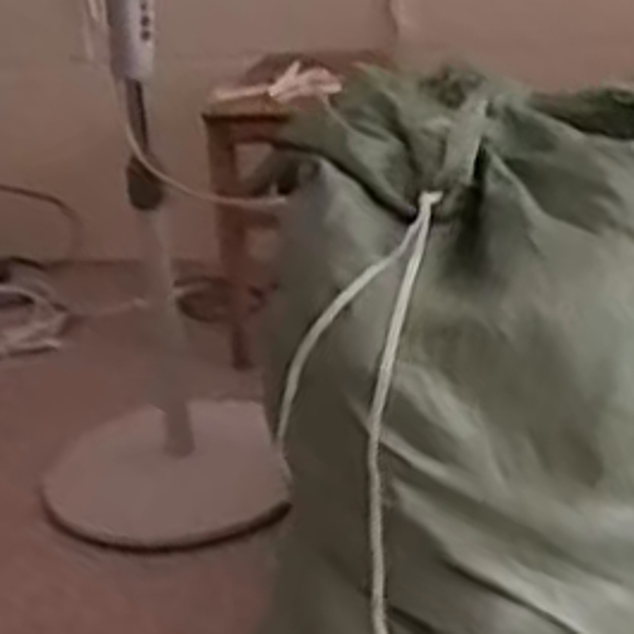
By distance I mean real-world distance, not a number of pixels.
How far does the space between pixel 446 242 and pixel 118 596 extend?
2.149 ft

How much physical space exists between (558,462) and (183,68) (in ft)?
3.168

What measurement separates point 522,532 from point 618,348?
183 millimetres

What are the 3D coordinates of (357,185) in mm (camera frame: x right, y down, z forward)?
(37, -119, 1311)

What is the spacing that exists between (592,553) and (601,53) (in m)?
1.351

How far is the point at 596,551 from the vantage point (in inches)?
51.20

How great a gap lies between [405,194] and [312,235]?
0.369 feet

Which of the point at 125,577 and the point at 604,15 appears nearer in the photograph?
the point at 125,577

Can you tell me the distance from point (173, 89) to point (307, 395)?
84.7 cm

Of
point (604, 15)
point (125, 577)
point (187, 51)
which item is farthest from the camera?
point (604, 15)

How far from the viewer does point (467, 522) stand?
1.269 meters

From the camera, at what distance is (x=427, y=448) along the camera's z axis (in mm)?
1218

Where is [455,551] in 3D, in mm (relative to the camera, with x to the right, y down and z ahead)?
(120, 203, 1274)

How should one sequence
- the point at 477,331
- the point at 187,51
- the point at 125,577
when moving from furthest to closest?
the point at 187,51 → the point at 125,577 → the point at 477,331

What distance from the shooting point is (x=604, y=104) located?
4.658ft

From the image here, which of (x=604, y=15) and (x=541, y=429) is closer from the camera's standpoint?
(x=541, y=429)

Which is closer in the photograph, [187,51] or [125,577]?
[125,577]

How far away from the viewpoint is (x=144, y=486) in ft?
6.200

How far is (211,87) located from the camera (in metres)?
2.075

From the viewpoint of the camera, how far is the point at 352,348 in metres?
1.224

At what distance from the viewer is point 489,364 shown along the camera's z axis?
4.050 feet

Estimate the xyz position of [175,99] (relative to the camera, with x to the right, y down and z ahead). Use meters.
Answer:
(-0.196, -0.303, 2.012)

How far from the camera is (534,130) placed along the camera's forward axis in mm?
1374
